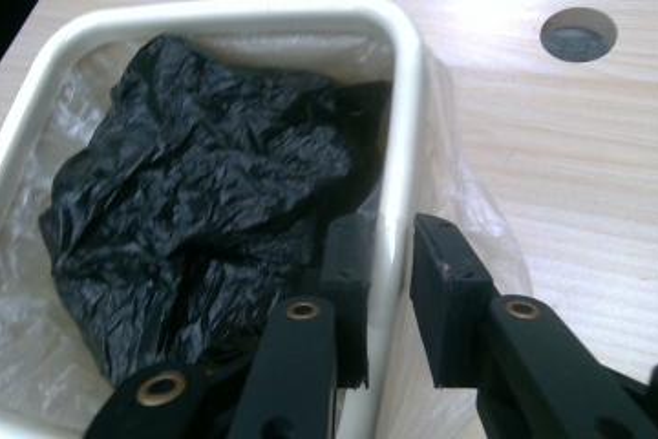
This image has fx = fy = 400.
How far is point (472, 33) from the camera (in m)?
0.30
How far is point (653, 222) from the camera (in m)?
0.23
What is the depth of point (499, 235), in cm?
24.7
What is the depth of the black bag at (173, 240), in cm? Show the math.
Actual span ≈ 11.6 cm
Opposite edges: (96, 359), (286, 70)
Span in the image = √((286 − 96)² + (359 − 70)²) = 346 px
Distance from the camera = focal length × actual span / span in the image = 400 × 11.6 / 346 = 13.4 cm
